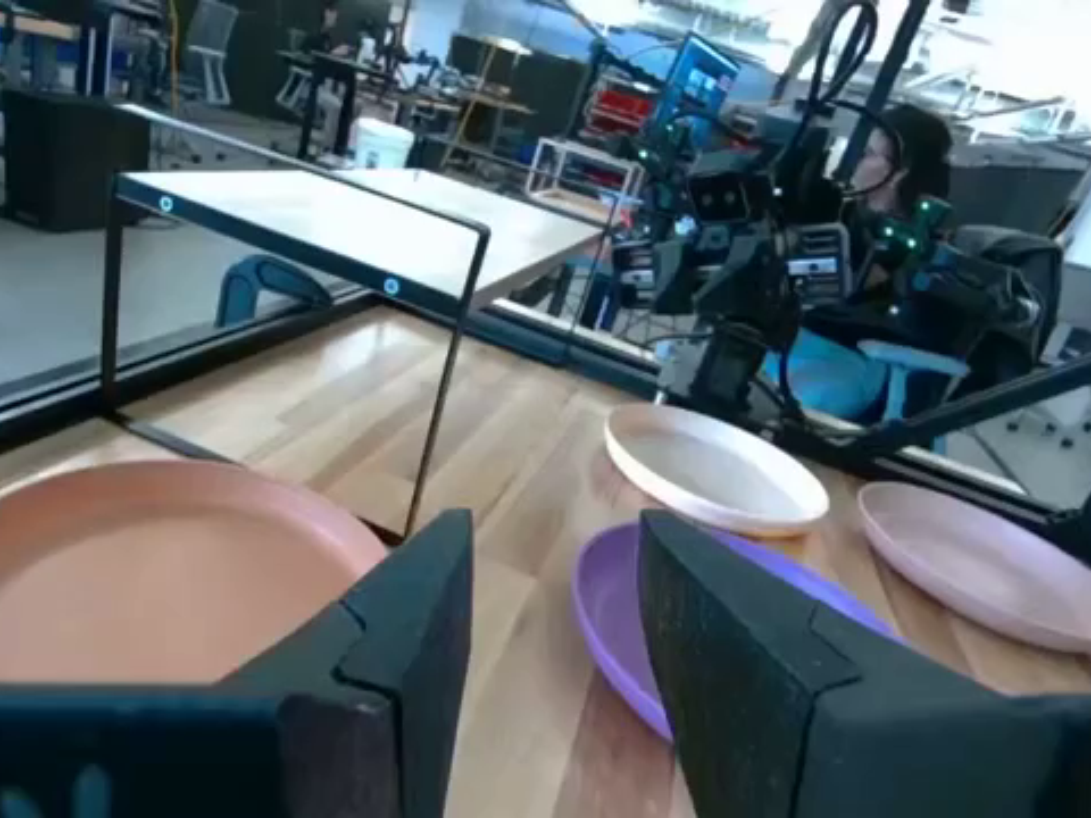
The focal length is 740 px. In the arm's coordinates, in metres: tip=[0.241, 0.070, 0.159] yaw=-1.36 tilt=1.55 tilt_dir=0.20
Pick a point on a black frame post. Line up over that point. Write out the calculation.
Black frame post: pixel (446, 373)
Where the gripper would land: below the picture
Error right in the picture ≈ -0.020 m
Error up in the picture ≈ 0.242 m
Picture right, in the arm's axes = (cos(yaw), sin(yaw)) = (cos(-1.36), sin(-1.36)) = (0.209, -0.978)
Picture up, in the arm's axes = (-sin(yaw), cos(yaw)) = (0.978, 0.209)
Move = error right × picture right + error up × picture up = -0.020 × (0.209, -0.978) + 0.242 × (0.978, 0.209) = (0.232, 0.070) m
Target = tip + move = (0.241, 0.070) + (0.232, 0.070) = (0.473, 0.140) m
Distance to move = √(0.232² + 0.070²) = 0.242 m
Lined up to begin with (within 0.02 m)? 0.242 ≥ 0.02, so no
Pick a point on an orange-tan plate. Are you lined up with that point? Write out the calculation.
Orange-tan plate: pixel (130, 566)
Where the gripper would land: below the picture
Error right in the picture ≈ -0.138 m
Error up in the picture ≈ 0.190 m
Picture right, in the arm's axes = (cos(yaw), sin(yaw)) = (cos(-1.36), sin(-1.36)) = (0.209, -0.978)
Picture up, in the arm's axes = (-sin(yaw), cos(yaw)) = (0.978, 0.209)
Move = error right × picture right + error up × picture up = -0.138 × (0.209, -0.978) + 0.190 × (0.978, 0.209) = (0.157, 0.175) m
Target = tip + move = (0.241, 0.070) + (0.157, 0.175) = (0.398, 0.245) m
Distance to move = √(0.157² + 0.175²) = 0.235 m
Lined up (within 0.02 m)? 0.235 ≥ 0.02, so no
